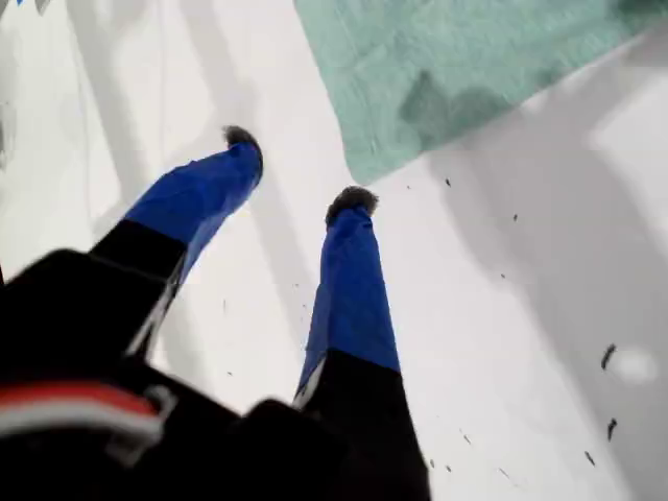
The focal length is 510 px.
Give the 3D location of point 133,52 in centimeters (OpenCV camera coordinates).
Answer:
(-18.0, -18.0, 47.0)

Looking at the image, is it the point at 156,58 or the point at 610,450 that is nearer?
the point at 610,450

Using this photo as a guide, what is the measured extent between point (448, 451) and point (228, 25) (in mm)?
327

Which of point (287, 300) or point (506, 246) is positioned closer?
point (506, 246)

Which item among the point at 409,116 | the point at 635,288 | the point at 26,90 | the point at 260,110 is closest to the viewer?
the point at 635,288

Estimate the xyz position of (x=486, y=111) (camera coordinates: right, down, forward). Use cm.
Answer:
(7.7, -6.9, 25.5)

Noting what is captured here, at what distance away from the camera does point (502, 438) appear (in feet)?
0.892

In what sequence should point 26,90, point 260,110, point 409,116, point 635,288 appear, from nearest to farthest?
point 635,288
point 409,116
point 260,110
point 26,90

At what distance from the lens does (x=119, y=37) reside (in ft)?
1.580

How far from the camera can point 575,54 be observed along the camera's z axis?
0.744 feet

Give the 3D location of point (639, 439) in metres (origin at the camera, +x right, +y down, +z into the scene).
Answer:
(0.137, 0.084, 0.229)

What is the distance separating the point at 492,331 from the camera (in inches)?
10.61

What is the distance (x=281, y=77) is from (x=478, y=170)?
0.522 ft

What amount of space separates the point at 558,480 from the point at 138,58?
457mm

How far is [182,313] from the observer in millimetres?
473

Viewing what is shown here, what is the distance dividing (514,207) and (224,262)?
245 millimetres

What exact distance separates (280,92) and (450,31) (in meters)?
0.133

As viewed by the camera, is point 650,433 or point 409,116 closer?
point 650,433

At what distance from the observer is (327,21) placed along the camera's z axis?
0.315 m

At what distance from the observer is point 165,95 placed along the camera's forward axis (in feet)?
1.463

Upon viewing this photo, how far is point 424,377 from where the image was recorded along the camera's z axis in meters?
0.301

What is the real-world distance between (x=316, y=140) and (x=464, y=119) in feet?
0.348

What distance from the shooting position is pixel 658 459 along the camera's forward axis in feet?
0.738
